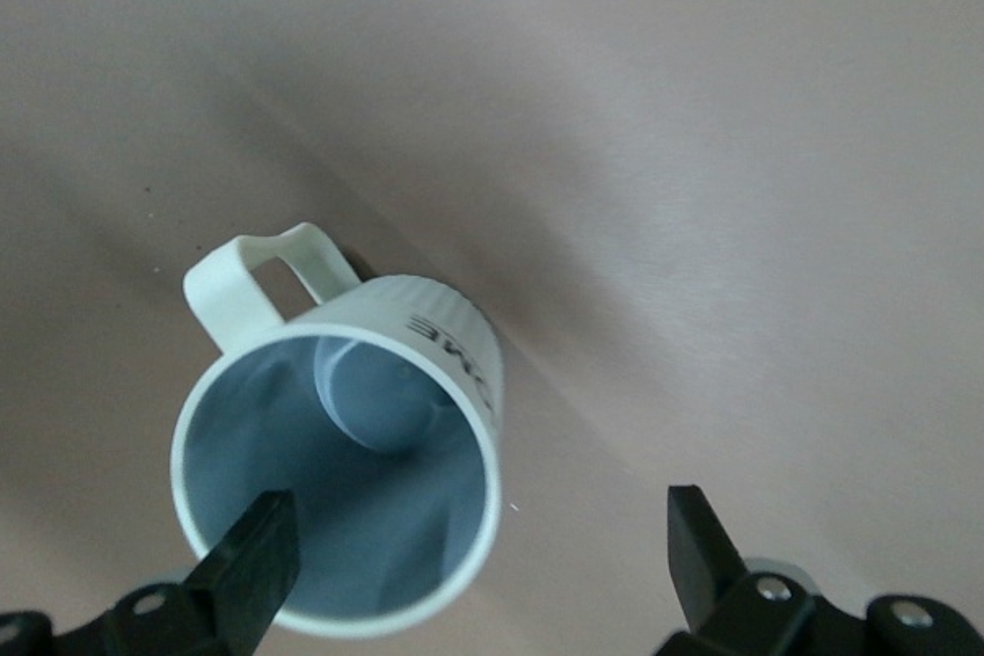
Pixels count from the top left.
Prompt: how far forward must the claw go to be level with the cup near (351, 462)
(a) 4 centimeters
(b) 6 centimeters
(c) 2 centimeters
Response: (b)

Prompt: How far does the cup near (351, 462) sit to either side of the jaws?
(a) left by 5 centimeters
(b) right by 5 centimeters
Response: (a)

